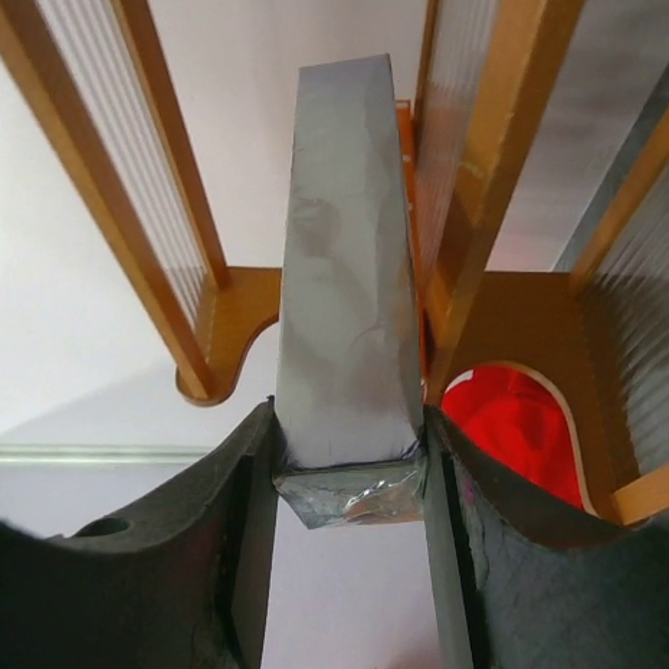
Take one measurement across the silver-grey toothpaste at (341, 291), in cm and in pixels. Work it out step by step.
Physical size ≈ 3.6 cm
Endpoints: (281, 291), (413, 291)
Apparent size = 413 − 281 = 132 px
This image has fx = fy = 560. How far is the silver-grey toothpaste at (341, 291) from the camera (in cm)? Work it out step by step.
Depth = focal length × physical size / apparent size = 560 × 3.6 / 132 = 15.3 cm
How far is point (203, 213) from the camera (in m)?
0.356
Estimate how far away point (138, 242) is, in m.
0.244
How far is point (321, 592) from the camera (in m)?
0.961
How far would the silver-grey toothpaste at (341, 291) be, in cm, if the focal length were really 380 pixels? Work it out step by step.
Depth = focal length × physical size / apparent size = 380 × 3.6 / 132 = 10.4 cm
